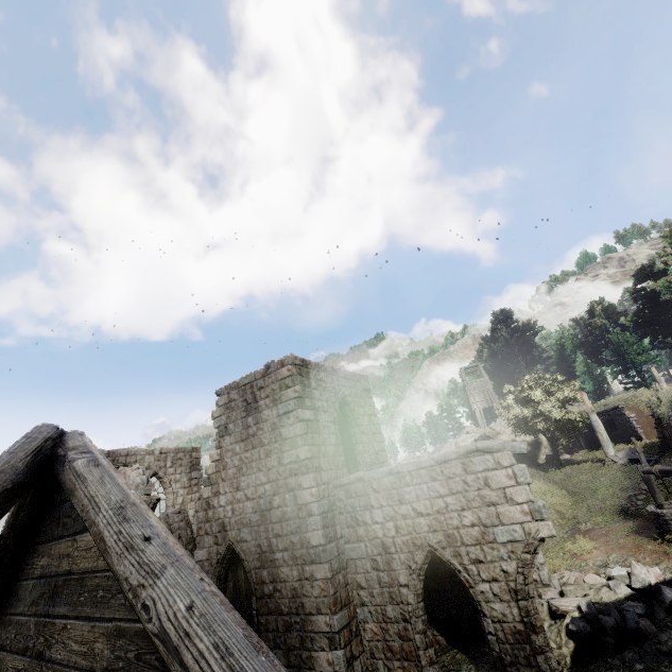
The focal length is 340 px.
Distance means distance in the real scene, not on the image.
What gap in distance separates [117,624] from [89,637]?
538 mm

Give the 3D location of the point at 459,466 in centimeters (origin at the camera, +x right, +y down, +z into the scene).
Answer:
(346, 374, 957)

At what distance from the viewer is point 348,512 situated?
11036mm

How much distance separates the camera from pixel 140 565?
95.8 inches

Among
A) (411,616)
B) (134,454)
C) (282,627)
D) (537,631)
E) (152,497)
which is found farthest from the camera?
(134,454)

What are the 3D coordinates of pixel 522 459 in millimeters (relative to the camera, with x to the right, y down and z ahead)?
(18340, 12317, 33417)

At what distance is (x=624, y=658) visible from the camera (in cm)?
772

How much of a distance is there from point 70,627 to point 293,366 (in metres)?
9.42

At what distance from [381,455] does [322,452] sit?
4.37 m

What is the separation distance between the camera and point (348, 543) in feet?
35.4

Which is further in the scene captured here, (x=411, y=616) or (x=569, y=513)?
(x=569, y=513)

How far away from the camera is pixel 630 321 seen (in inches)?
1333

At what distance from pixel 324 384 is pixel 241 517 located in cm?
557

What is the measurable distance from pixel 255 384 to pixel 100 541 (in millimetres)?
10513

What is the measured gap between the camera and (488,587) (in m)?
8.54

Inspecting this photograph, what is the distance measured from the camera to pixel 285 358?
12631mm

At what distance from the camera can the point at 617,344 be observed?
42189 mm

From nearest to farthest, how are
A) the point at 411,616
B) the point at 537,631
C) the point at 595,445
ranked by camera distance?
the point at 537,631 < the point at 411,616 < the point at 595,445

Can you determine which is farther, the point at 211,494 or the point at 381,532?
the point at 211,494

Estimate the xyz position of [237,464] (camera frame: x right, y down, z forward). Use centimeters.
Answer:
(-372, 491, 1271)

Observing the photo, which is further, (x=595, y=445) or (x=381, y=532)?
(x=595, y=445)

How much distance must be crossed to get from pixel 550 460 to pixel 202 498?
3109 cm

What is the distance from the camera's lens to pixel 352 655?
935 cm
